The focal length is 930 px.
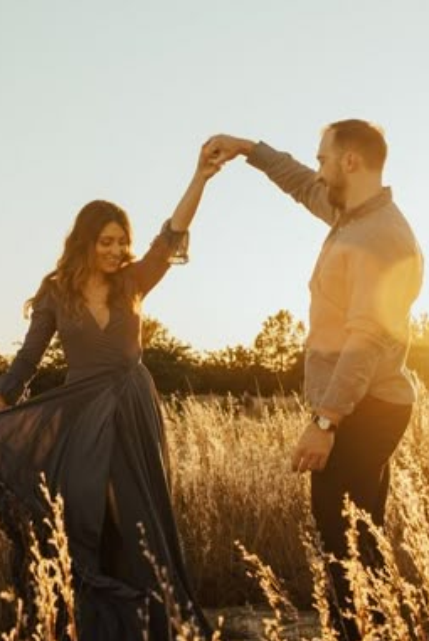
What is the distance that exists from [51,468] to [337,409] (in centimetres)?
170

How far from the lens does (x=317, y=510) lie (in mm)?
3308

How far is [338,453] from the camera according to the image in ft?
10.6

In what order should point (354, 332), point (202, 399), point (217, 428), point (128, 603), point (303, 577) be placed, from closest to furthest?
point (354, 332) < point (128, 603) < point (303, 577) < point (217, 428) < point (202, 399)

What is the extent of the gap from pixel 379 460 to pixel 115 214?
76.4 inches

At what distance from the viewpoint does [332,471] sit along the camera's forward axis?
3245mm

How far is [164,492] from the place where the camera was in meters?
4.45

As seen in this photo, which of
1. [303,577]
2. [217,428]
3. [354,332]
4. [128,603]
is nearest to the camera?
[354,332]

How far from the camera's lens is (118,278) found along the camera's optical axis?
4.55 m

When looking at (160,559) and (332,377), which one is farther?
(160,559)

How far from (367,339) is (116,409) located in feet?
5.47

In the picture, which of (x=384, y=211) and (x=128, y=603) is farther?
(x=128, y=603)

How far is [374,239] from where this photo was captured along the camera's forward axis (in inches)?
123

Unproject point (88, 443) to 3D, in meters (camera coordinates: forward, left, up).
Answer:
(4.31, 0.58, -0.57)

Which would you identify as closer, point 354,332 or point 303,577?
point 354,332

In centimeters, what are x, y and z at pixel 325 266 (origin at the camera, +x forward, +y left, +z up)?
(326, -39, 19)

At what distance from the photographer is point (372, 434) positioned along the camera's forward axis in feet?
10.6

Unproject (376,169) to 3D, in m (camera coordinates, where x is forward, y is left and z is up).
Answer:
(3.28, -0.57, 0.53)

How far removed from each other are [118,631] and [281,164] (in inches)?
85.9

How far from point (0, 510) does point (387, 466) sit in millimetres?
1791

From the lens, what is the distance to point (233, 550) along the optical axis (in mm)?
5905

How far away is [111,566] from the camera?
4.33 metres

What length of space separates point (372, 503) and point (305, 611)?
2143mm
